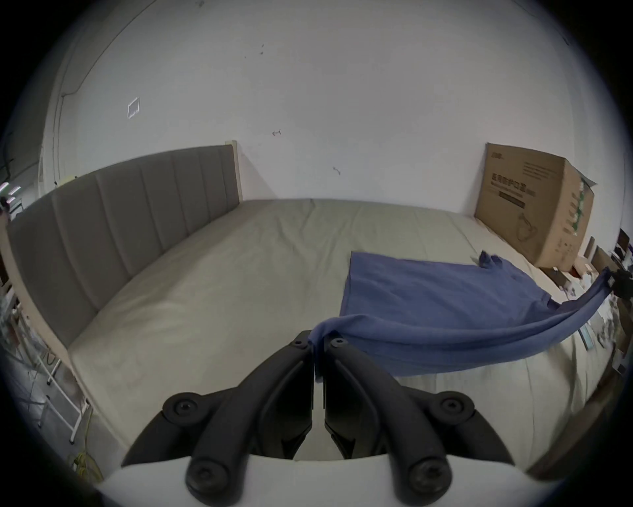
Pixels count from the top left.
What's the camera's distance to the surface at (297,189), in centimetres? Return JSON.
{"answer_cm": 105}

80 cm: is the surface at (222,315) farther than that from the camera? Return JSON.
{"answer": false}

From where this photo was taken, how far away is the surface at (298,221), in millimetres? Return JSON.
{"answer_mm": 725}

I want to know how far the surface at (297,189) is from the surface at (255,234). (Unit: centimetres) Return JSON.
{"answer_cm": 53}

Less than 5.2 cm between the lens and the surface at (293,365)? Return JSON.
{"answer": false}

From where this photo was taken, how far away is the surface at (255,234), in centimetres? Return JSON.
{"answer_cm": 63}

